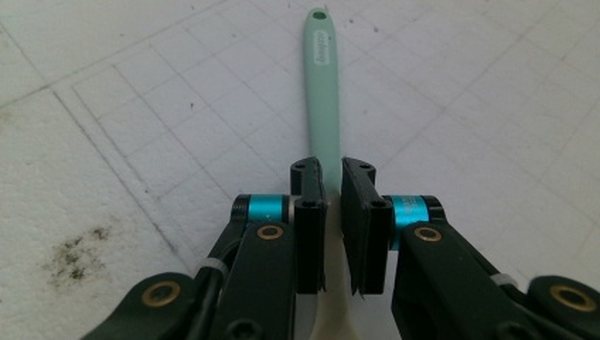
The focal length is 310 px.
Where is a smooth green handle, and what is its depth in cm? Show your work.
Pixel: (319, 43)
Endpoints: (307, 102), (336, 101)
Apparent span = √((336 − 307)² + (102 − 101)²) = 29 px
Actual span ≈ 1.3 cm
Depth = focal length × actual span ÷ apparent span = 310 × 1.3 ÷ 29 = 13.9 cm
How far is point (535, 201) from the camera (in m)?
0.122
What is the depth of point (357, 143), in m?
0.130
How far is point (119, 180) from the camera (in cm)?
11.6
